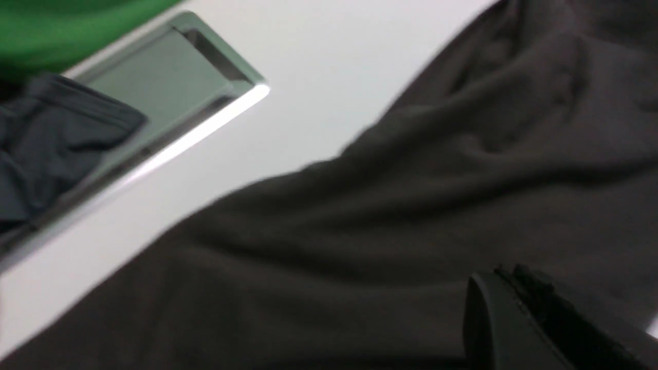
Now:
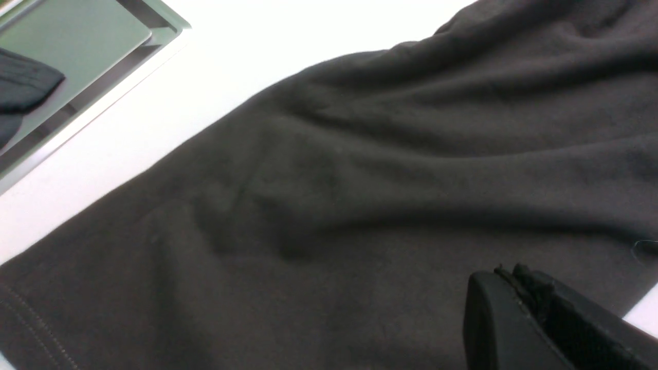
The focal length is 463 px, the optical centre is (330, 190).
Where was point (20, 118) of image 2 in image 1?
[100, 154]
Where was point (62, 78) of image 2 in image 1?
[144, 120]
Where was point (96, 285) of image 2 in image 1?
[156, 318]
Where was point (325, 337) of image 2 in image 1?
out of view
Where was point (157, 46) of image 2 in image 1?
[233, 97]
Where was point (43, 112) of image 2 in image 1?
[124, 149]
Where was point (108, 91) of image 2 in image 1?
[185, 135]
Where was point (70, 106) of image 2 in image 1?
[146, 148]
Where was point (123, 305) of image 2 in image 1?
[178, 341]
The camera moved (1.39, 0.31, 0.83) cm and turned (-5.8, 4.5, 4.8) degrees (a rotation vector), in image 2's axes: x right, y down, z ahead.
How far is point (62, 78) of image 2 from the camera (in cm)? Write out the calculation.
Same point in image 1: (144, 120)
Lens distortion: small
With the camera's turn undone = (144, 120) rotated by (5.8, -4.5, -4.8) degrees = (89, 86)
Disparity in x = 89 - 62 = 27 px
Pixels from centre = 89 - 330 = -241 px
Depth = (focal length * move right - pixels from centre * move ahead) / disparity = (463 * 1.39 - (-241) * 0.83) / 27 = (643.57 - (-200.03)) / 27 = 843.6 / 27 = 31.2 cm
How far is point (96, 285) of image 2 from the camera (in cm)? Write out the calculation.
Same point in image 1: (156, 318)
Lens distortion: small
With the camera's turn undone = (156, 318) rotated by (5.8, -4.5, -4.8) degrees = (128, 288)
Disparity in x = 128 - 96 = 32 px
Pixels from centre = 128 - 330 = -202 px
Depth = (focal length * move right - pixels from centre * move ahead) / disparity = (463 * 1.39 - (-202) * 0.83) / 32 = (643.57 - (-167.66)) / 32 = 811.23 / 32 = 25.4 cm
